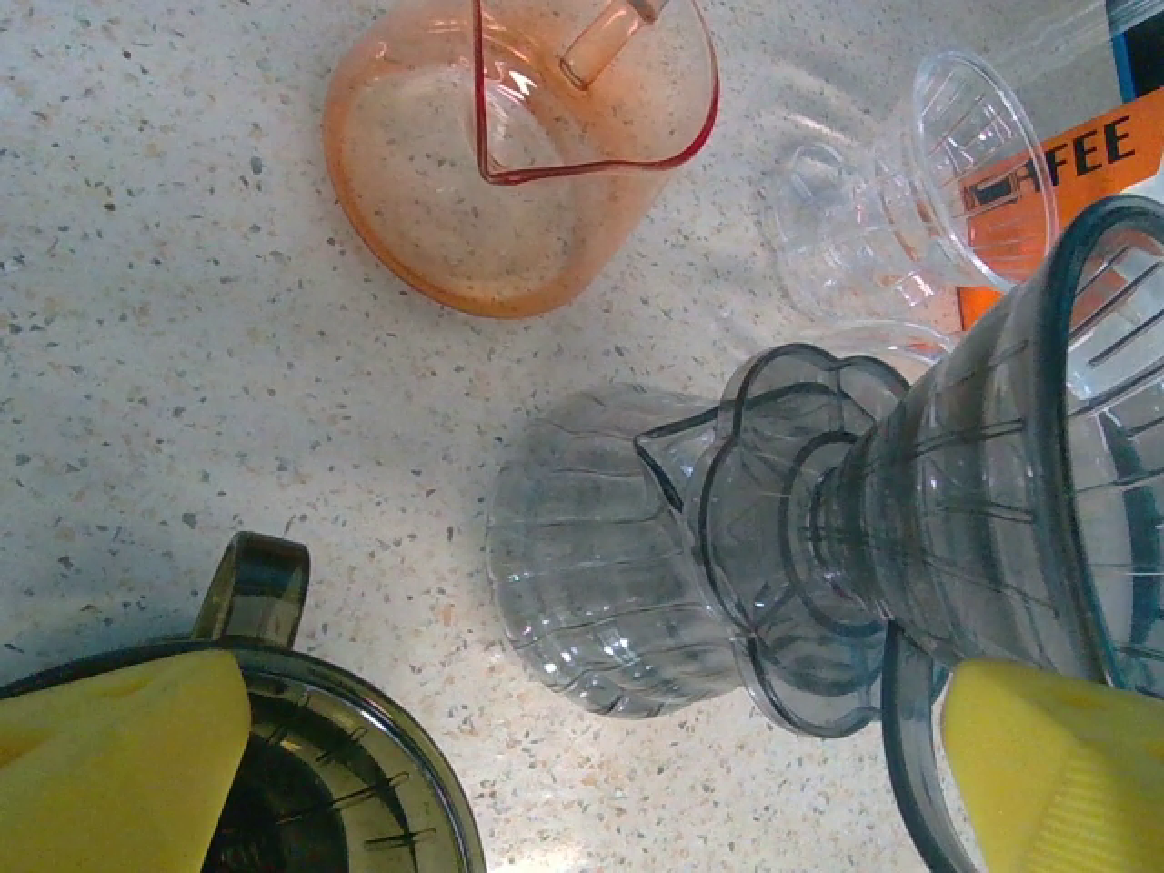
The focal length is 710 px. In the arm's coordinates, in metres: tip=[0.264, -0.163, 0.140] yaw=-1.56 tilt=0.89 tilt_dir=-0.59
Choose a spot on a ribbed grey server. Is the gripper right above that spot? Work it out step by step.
Ribbed grey server: at (601, 564)
Spot straight below the gripper: (329, 641)
Gap right in the image ≈ 0.052 m
Gap up in the image ≈ 0.020 m
Image right, in the arm's axes = (cos(yaw), sin(yaw)) = (cos(-1.56), sin(-1.56)) = (0.011, -1.000)
Image up, in the arm's axes = (-sin(yaw), cos(yaw)) = (1.000, 0.011)
Move = gap right × image right + gap up × image up = 0.052 × (0.011, -1.000) + 0.020 × (1.000, 0.011) = (0.021, -0.052) m
Goal = tip + move = (0.264, -0.163) + (0.021, -0.052) = (0.285, -0.215) m
Distance to move = √(0.021² + (-0.052)²) = 0.056 m
Lined up (within 0.02 m)? 0.056 ≥ 0.02, so no
